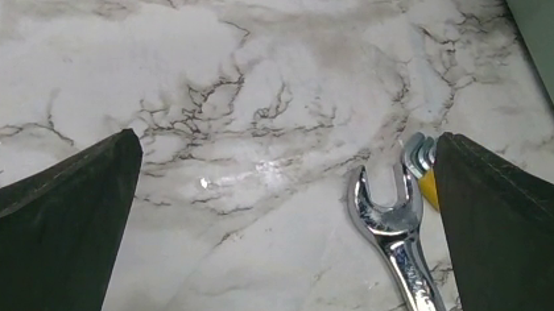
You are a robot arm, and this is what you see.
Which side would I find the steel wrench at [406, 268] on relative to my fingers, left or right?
Right, judging by the image.
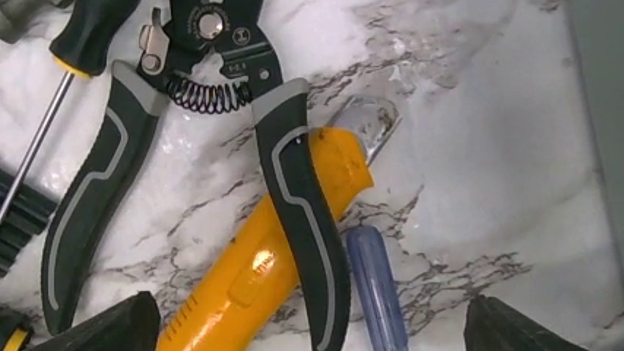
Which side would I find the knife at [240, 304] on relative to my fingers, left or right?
Left, judging by the image.
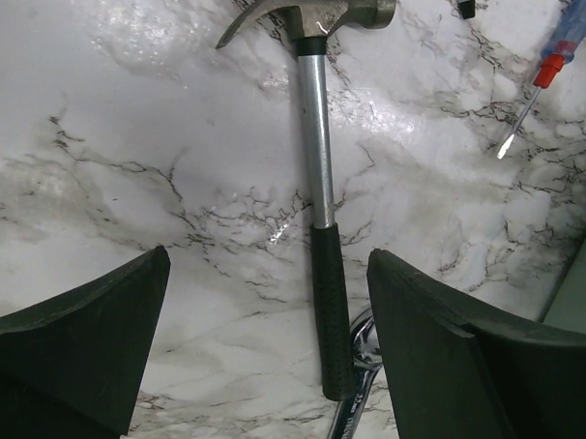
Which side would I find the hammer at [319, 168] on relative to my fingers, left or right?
Right, judging by the image.
